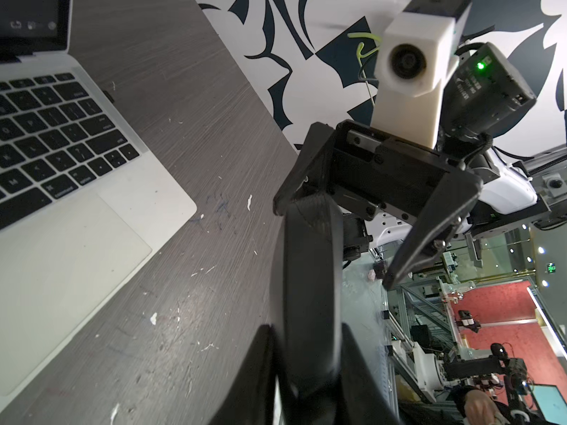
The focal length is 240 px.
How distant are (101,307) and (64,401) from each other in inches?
2.60

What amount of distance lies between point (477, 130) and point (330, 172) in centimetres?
13.1

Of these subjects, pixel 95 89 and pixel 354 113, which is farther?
pixel 354 113

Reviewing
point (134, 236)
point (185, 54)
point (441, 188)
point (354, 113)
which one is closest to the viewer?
point (441, 188)

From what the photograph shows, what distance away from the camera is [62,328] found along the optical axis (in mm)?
211

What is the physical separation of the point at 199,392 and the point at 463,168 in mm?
339

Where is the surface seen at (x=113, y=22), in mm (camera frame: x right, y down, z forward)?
(-235, -249, 338)

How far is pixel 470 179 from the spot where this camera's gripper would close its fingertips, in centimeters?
13.3

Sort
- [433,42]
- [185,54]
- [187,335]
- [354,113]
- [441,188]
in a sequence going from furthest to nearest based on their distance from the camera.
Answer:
[354,113], [185,54], [187,335], [441,188], [433,42]

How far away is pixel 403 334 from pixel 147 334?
91.2 centimetres

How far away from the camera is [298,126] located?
0.716 metres

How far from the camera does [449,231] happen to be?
0.145m

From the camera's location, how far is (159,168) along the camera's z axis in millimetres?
322

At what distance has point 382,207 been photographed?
18.9cm

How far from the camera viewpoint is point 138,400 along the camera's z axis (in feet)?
0.791

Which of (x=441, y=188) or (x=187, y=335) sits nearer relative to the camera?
(x=441, y=188)

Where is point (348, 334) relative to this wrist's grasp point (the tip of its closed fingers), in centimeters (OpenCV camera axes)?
(1.6, -0.8, -1.5)

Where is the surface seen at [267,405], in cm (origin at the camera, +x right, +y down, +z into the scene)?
(-0.4, 5.1, 6.9)

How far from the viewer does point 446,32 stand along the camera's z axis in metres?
0.107

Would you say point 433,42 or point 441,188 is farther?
point 441,188

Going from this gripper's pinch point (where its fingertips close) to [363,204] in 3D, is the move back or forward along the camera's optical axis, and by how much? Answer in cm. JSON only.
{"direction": "forward", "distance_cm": 9.8}

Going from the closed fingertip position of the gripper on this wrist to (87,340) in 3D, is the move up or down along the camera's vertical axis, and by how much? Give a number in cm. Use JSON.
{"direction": "down", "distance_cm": 5.8}

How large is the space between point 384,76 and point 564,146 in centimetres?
78.5

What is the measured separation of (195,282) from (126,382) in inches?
4.38

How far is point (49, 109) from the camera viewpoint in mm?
246

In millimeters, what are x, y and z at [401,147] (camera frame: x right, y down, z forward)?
(84, -43, 161)

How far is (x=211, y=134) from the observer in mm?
430
